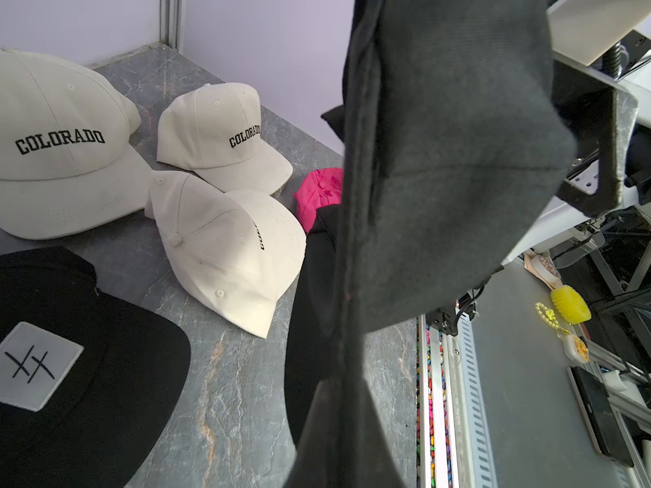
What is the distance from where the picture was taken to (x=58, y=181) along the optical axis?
13.60 inches

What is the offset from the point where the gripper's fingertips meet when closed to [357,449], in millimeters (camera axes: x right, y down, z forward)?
(3, -7, -35)

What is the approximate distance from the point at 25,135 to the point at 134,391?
0.295 m

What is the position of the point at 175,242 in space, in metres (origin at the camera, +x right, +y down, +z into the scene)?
(-0.173, -0.002, 0.325)

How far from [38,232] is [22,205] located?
0.037 meters

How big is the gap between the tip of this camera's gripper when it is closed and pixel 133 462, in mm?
259

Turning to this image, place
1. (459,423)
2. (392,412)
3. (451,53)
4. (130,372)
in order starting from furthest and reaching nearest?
(459,423), (392,412), (130,372), (451,53)

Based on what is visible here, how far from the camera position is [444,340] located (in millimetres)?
515

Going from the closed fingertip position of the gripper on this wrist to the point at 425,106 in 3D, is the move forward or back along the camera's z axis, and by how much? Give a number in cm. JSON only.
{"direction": "back", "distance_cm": 2.6}

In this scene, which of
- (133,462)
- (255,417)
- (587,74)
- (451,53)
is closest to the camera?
(451,53)

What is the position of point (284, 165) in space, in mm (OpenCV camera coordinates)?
(-81, -148, 551)

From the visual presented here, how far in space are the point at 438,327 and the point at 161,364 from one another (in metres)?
0.450

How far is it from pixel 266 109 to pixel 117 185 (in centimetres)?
40.4

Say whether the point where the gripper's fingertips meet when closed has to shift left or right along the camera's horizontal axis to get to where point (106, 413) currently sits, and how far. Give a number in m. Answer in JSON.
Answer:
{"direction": "left", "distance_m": 0.197}

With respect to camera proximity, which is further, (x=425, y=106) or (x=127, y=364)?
(x=127, y=364)

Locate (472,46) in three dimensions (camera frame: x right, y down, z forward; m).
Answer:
(0.038, -0.048, 0.069)

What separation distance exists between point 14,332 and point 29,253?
8.0 cm

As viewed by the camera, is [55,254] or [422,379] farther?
[422,379]

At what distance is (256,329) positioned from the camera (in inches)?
14.34

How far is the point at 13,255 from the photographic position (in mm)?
261

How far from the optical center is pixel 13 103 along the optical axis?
30.8 centimetres

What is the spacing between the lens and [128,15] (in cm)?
55.1

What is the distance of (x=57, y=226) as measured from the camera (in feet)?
1.066

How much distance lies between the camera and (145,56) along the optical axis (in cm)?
57.8

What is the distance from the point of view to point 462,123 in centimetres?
7.1

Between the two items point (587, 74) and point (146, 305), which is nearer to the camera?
point (587, 74)

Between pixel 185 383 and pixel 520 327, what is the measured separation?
707mm
